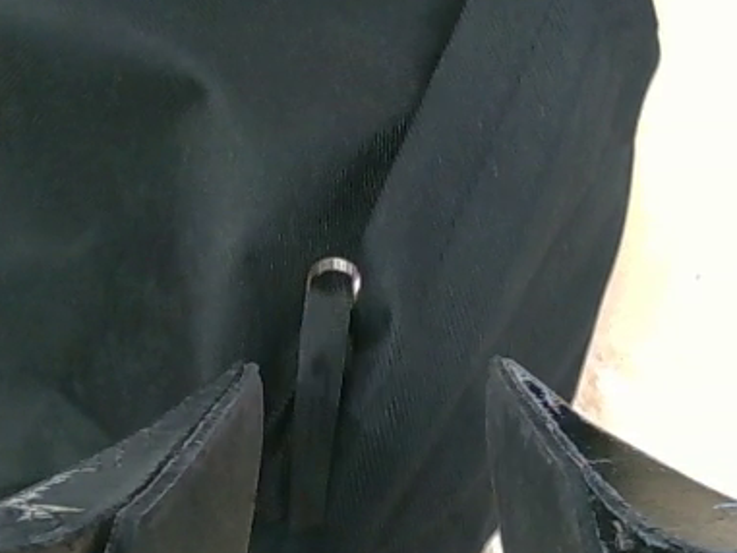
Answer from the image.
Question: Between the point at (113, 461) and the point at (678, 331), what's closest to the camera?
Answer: the point at (113, 461)

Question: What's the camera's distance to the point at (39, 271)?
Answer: 0.185 metres

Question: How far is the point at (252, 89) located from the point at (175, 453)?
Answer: 0.095 metres

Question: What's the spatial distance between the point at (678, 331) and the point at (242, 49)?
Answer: 0.166 metres

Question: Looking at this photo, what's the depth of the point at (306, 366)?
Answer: 0.156 metres

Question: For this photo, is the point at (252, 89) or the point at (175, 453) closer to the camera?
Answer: the point at (175, 453)

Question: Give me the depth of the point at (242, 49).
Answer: 0.169 metres

